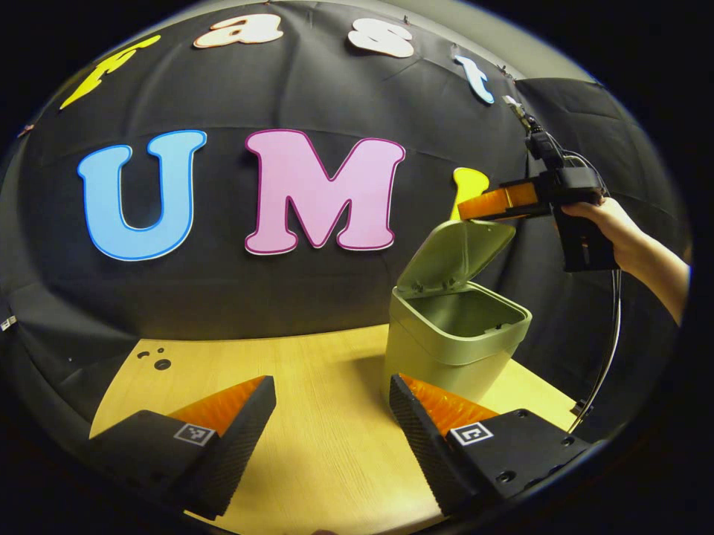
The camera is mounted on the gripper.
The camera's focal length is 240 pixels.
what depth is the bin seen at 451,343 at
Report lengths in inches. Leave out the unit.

10.1

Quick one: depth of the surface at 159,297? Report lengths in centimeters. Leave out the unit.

42.2

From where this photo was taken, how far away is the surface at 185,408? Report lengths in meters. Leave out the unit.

0.071

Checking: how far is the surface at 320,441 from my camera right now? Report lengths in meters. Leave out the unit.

0.321

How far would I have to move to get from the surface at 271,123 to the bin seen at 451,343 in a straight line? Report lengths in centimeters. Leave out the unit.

50.7

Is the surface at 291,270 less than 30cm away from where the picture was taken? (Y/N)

N

